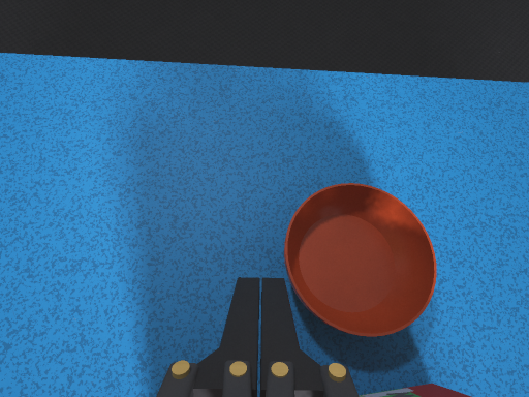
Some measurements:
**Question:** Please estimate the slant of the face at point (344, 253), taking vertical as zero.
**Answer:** 90°

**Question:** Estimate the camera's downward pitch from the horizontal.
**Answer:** 67°

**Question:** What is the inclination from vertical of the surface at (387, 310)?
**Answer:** 39°

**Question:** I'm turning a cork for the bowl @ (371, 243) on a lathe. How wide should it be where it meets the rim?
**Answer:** 8.1 centimetres

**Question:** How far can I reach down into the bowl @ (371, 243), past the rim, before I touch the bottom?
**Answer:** 2.4 centimetres

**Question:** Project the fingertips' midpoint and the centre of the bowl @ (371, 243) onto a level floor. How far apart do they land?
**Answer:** 6.0 centimetres

